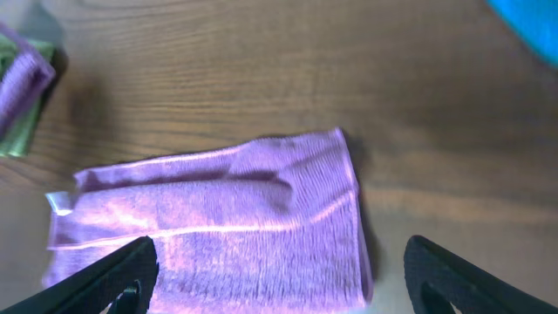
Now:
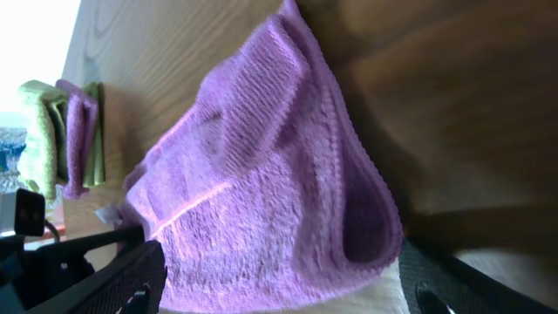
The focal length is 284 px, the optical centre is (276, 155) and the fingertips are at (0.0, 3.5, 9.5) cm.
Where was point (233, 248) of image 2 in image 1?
[243, 270]
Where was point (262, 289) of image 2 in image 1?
[287, 305]
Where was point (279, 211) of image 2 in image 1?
[300, 255]
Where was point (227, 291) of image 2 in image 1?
[240, 302]
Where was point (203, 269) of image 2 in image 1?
[202, 281]
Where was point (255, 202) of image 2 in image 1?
[276, 244]
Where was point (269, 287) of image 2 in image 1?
[296, 305]
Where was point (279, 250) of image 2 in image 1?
[302, 281]
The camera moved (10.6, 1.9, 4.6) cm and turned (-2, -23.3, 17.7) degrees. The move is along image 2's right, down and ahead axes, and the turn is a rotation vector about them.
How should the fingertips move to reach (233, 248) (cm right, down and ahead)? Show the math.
Same point in image 1: (243, 270)
Lens distortion: small
Corrected for the turn = (243, 270) rotated by (2, 23.3, -17.7) degrees = (397, 252)
Parallax in x = 397 - 233 = 164 px
Pixels from centre = 397 - 276 = 121 px
Depth = (focal length · move right - pixels from centre · move ahead) / parallax = (284 · 10.6 - 121 · 4.6) / 164 = (3010.4 - 556.6) / 164 = 2453.8 / 164 = 15.0 cm
Right of the camera = (x - centre x) · depth / focal length = (233 - 276) · 15.0 / 284 = -2.3 cm
Down from the camera = (y - centre y) · depth / focal length = (248 - 155) · 15.0 / 284 = 4.9 cm
From the fingertips = (right, down, depth) - fingertips = (-2.3, 4.9, 15.0) - (0.0, 3.5, 9.5) = (-2.3, 1.4, 5.5) cm
Between the fingers? no
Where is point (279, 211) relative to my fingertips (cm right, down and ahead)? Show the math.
Same point in image 1: (300, 255)
Lens distortion: small
Corrected for the turn = (300, 255) rotated by (2, 23.3, -17.7) degrees = (459, 225)
Parallax in x = 459 - 279 = 180 px
Pixels from centre = 459 - 276 = 183 px
Depth = (focal length · move right - pixels from centre · move ahead) / parallax = (284 · 10.6 - 183 · 4.6) / 180 = (3010.4 - 841.8) / 180 = 2168.6 / 180 = 12.0 cm
Right of the camera = (x - centre x) · depth / focal length = (279 - 276) · 12.0 / 284 = 0.1 cm
Down from the camera = (y - centre y) · depth / focal length = (211 - 155) · 12.0 / 284 = 2.4 cm
From the fingertips = (right, down, depth) - fingertips = (0.1, 2.4, 12.0) - (0.0, 3.5, 9.5) = (0.1, -1.1, 2.5) cm
Between the fingers? no
